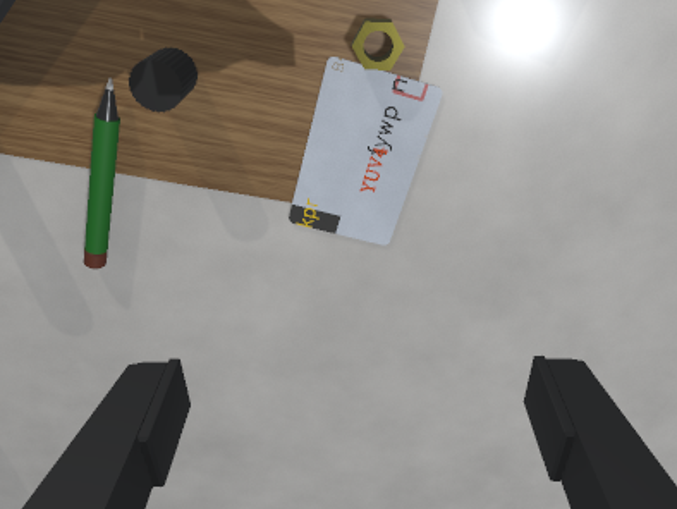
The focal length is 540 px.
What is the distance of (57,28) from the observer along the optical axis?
0.768ft

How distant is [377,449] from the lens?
0.37 metres

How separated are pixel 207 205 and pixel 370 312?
107 millimetres

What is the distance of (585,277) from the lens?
29.4 cm

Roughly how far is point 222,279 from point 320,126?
0.339 feet

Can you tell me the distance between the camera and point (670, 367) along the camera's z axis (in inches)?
12.89

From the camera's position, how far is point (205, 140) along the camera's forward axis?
0.26m

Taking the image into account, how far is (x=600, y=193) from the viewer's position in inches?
10.52

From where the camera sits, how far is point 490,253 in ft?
0.94

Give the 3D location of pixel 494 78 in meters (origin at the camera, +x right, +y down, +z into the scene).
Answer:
(0.070, -0.080, 0.239)

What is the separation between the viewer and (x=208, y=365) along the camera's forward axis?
1.093 ft

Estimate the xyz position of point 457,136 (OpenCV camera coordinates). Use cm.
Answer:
(5.7, -5.6, 25.4)

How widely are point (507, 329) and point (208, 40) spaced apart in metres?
0.22

